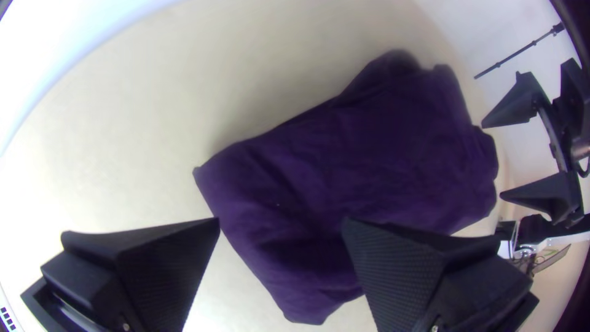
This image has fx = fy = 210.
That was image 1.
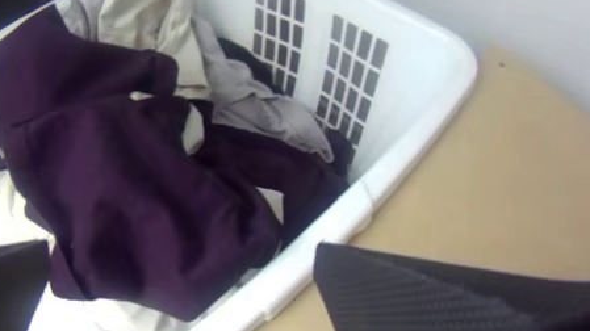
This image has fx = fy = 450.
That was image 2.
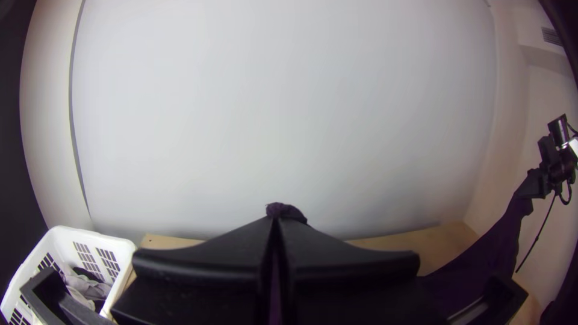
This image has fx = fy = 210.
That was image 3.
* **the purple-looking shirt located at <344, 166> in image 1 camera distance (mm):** 147
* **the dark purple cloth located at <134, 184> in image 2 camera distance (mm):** 252
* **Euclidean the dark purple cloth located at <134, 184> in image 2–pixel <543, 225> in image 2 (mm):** 317
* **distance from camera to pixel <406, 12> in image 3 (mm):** 422
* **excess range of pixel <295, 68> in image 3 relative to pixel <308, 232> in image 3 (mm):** 398
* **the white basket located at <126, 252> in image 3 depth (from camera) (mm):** 390
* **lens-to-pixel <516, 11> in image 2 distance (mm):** 525
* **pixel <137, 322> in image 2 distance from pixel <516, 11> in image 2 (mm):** 560
